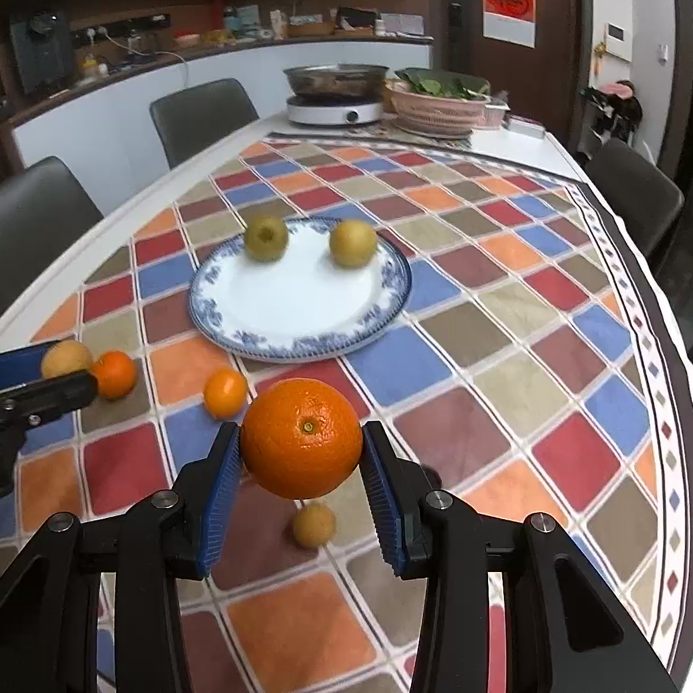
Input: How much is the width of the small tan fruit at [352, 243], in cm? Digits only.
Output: 4.7
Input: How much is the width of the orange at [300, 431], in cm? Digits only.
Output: 3.8
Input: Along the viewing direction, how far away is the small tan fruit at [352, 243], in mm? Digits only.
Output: 342
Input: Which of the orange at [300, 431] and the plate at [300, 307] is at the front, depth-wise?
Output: orange
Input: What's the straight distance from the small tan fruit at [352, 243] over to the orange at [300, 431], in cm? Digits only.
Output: 27.1
